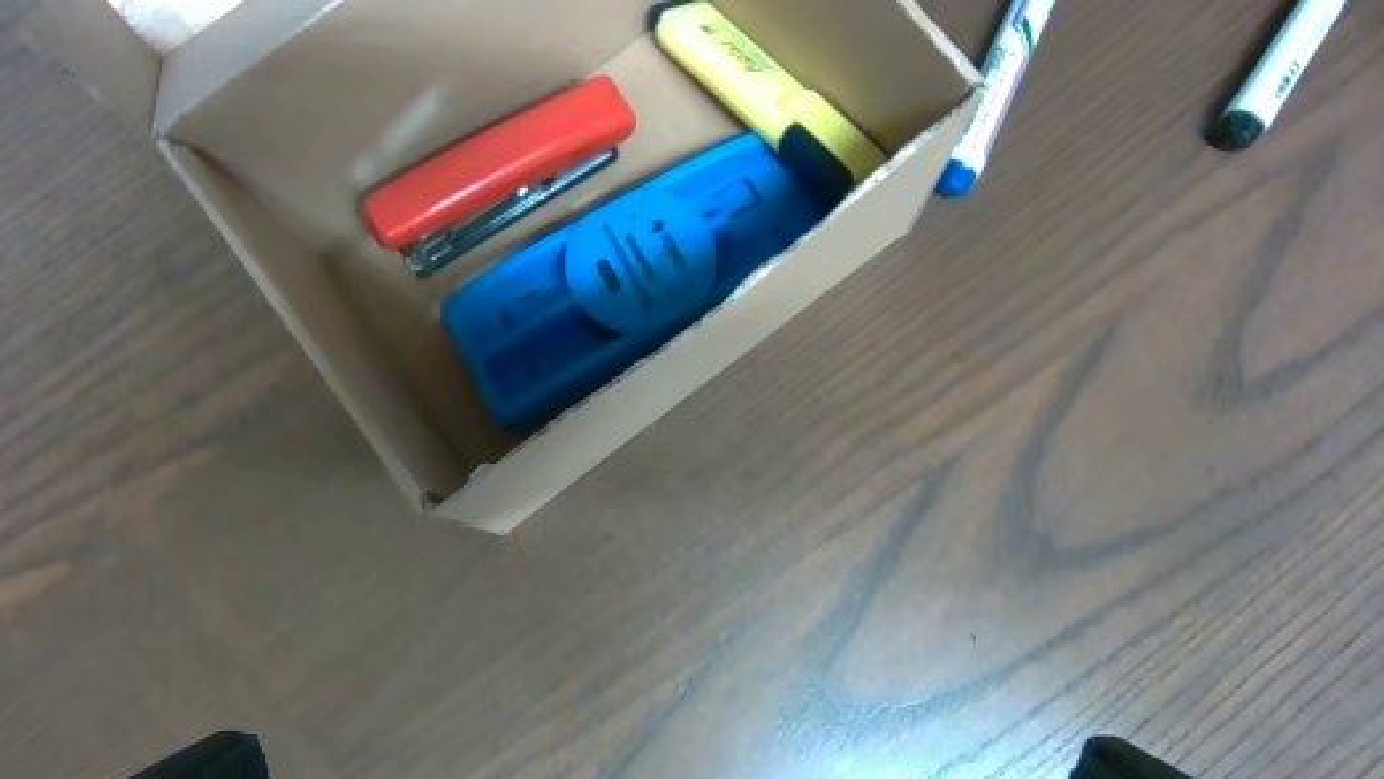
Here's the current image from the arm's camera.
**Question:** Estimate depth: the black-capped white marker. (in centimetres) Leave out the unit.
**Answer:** 31.2

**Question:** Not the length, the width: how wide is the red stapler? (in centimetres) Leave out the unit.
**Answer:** 3.2

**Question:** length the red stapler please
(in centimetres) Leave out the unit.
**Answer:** 10.1

